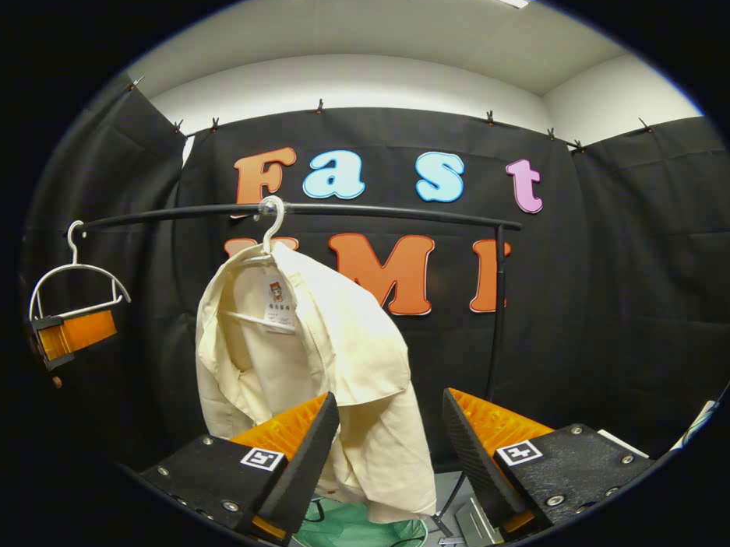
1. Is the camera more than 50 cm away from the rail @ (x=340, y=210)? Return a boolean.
false
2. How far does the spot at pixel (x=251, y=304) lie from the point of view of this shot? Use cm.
36.9 cm
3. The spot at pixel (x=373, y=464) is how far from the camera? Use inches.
9.4 in
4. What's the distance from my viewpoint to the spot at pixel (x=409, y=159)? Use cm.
93.2 cm
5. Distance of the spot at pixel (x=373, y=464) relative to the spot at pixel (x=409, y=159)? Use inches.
43.5 in
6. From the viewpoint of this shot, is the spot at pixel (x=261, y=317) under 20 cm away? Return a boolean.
false
